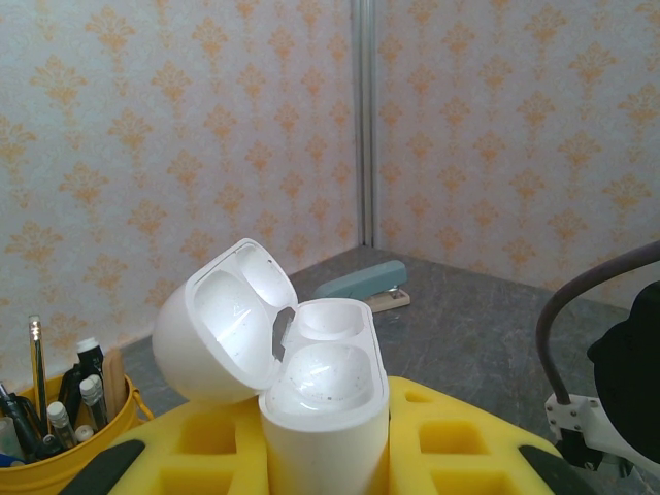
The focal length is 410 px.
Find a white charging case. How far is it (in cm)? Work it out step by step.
Position in the image: (328, 407)
Opposite edges: (198, 272), (380, 461)
Size in pixels = √((380 − 198)² + (461 − 272)²) = 262 px
Physical size ≈ 4.3 cm
Distance = focal length × physical size / size in pixels = 410 × 4.3 / 262 = 6.7 cm
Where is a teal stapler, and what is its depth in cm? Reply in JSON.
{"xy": [363, 286], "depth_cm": 59.8}
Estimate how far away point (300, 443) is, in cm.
5.8
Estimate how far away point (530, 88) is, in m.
0.66
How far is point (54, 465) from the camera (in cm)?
23.6
